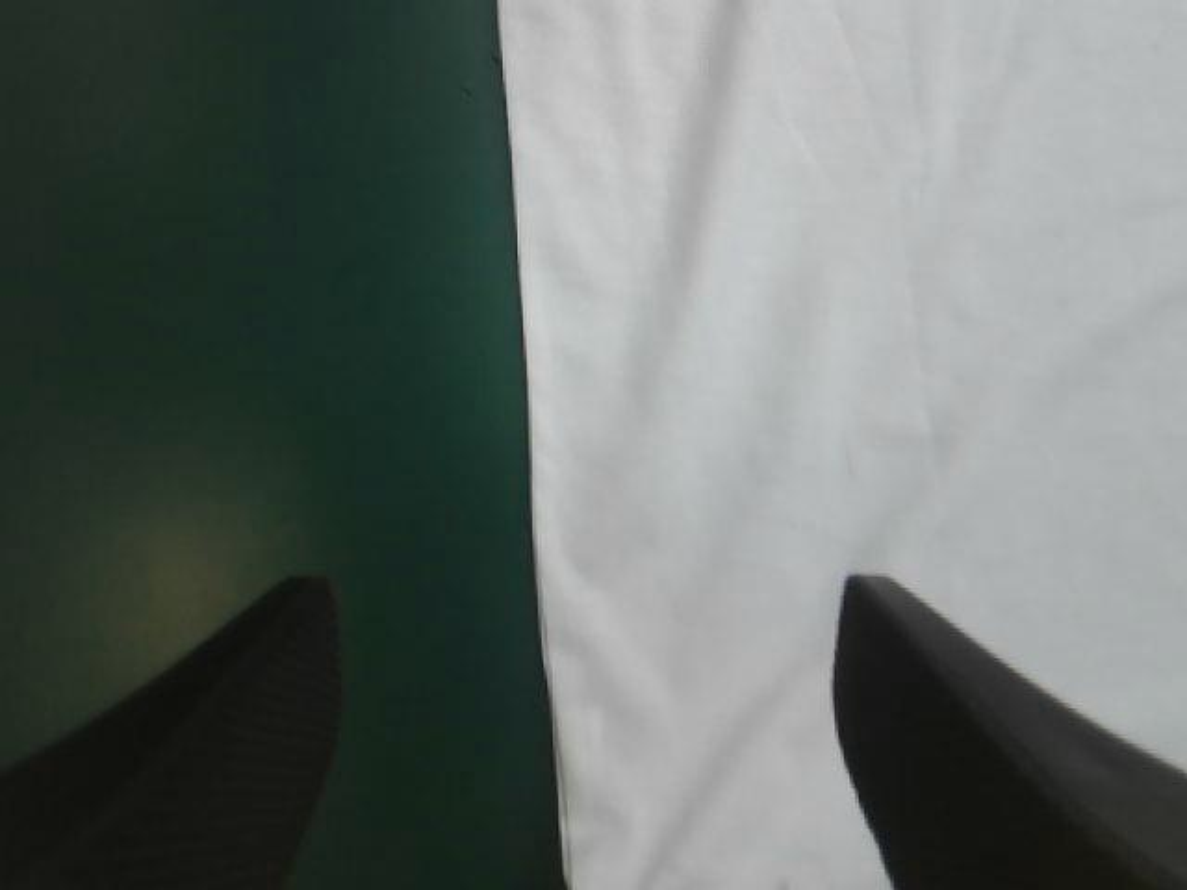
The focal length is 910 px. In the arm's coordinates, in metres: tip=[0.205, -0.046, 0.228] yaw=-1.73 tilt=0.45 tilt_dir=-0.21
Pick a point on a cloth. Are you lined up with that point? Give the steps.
Cloth: at (855, 258)
Spot straight below the gripper: (581, 547)
Offset right in the picture ~ 0.086 m
Offset up in the picture ~ 0.085 m
Picture right, in the arm's axes = (cos(yaw), sin(yaw)) = (cos(-1.73), sin(-1.73)) = (-0.159, -0.987)
Picture up, in the arm's axes = (-sin(yaw), cos(yaw)) = (0.987, -0.159)
Move = offset right * picture right + offset up * picture up = 0.086 * (-0.159, -0.987) + 0.085 * (0.987, -0.159) = (0.070, -0.098) m
Target = tip + move = (0.205, -0.046) + (0.070, -0.098) = (0.275, -0.144) m
Length of the move = sqrt(0.070**2 + (-0.098)**2) = 0.120 m
Lined up (within 0.02 m)? 0.120 >= 0.02, so no
